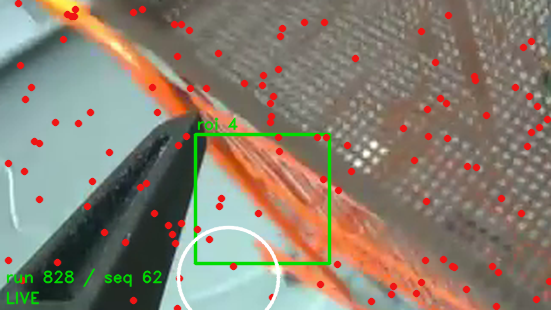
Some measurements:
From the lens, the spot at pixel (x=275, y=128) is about 46.7cm away.
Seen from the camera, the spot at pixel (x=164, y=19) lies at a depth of 61.9cm.
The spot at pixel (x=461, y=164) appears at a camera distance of 45.9cm.
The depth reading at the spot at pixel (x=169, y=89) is 55.0cm.
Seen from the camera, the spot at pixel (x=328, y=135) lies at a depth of 51.5cm.
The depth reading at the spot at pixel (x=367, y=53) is 54.1cm.
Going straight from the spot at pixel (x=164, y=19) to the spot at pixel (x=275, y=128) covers 22.3cm.
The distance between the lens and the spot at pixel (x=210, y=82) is 49.8cm.
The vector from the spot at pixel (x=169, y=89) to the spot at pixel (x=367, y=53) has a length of 18.7cm.
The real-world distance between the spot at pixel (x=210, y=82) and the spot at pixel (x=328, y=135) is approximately 11.1cm.
